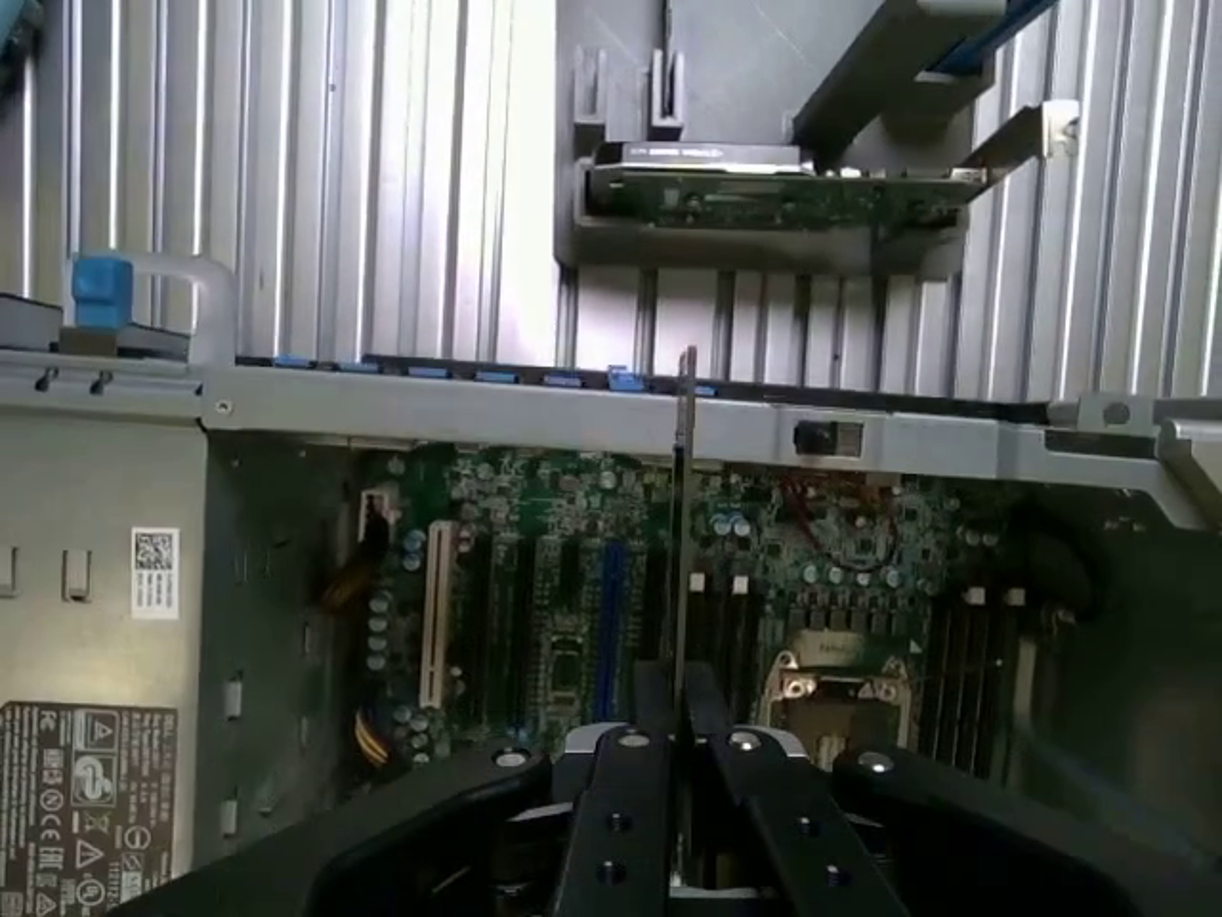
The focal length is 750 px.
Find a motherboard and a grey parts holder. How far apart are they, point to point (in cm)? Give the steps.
Motherboard: pixel (516, 606), depth ≈ 36.2 cm
Grey parts holder: pixel (749, 96), depth ≈ 36.4 cm
Difference in the image plane ≈ 27.2 cm
Depth difference = 36.4 - 36.2 = 0.2 cm
Straight-line distance = √(difference in the image plane² + depth difference²) = √(27.2² + 0.2²) = 27.2 cm
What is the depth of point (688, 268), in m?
0.378
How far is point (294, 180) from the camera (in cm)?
36.1
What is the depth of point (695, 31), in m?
0.361
